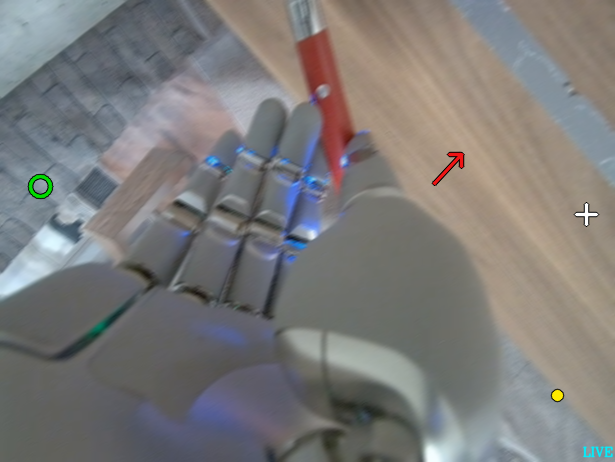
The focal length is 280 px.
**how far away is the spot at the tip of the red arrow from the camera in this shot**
around 9.7 inches

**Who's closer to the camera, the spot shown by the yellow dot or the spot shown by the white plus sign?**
the spot shown by the white plus sign

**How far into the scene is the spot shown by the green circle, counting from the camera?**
around 13.5 inches

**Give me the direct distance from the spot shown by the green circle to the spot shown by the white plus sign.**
around 21.6 inches

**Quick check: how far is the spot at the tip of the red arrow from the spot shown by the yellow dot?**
around 19.7 inches

